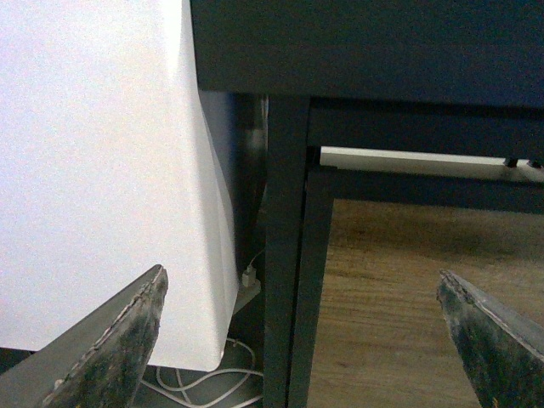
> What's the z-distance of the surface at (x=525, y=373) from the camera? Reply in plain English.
It's 70 millimeters away.
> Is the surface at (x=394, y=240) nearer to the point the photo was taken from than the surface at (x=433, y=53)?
no
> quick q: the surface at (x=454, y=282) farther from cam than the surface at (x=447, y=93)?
no
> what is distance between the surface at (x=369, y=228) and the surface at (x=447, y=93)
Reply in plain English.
156 millimeters
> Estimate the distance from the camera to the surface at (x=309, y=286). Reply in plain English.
372 millimeters.
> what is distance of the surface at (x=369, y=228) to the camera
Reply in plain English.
The surface at (x=369, y=228) sits about 334 millimeters away.
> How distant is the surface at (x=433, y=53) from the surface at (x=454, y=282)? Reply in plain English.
The distance is about 158 millimeters.
